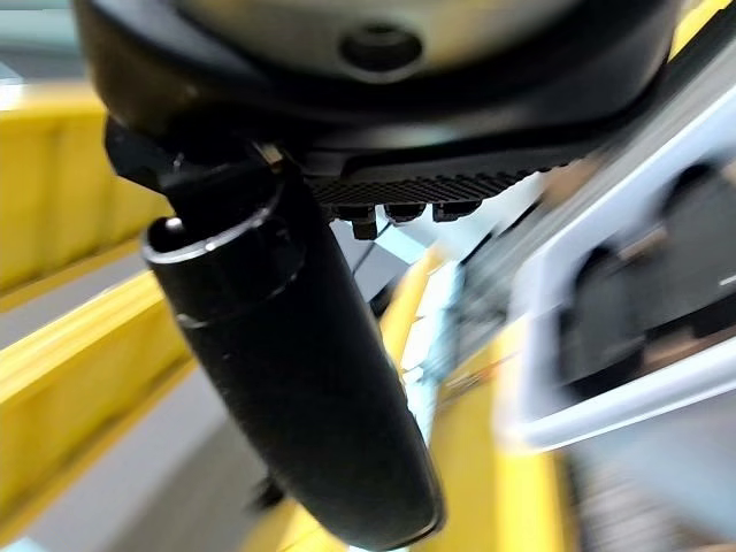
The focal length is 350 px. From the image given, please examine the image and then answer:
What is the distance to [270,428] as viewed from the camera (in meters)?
0.078

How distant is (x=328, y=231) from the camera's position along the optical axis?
0.069 meters

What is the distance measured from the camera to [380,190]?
76 millimetres

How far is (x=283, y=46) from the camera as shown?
0.152 ft

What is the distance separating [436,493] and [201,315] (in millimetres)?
91

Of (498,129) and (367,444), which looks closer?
(498,129)

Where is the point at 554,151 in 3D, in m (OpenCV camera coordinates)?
(0.034, -0.025, 0.062)

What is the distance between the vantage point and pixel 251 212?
61 millimetres

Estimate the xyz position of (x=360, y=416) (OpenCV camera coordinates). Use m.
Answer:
(-0.001, 0.030, 0.082)

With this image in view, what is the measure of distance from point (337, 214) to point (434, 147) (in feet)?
0.146

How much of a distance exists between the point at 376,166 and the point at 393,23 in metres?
0.024

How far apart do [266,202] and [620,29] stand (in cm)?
5.6

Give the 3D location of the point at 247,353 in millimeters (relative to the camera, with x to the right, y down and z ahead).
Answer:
(-23, 12, 67)

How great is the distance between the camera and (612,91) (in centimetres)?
5.2

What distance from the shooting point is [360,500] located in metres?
0.095

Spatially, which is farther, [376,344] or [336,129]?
[376,344]

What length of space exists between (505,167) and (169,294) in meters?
0.068

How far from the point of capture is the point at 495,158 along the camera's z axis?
0.210 feet

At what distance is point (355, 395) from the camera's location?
79 millimetres

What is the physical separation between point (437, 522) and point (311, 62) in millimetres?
126
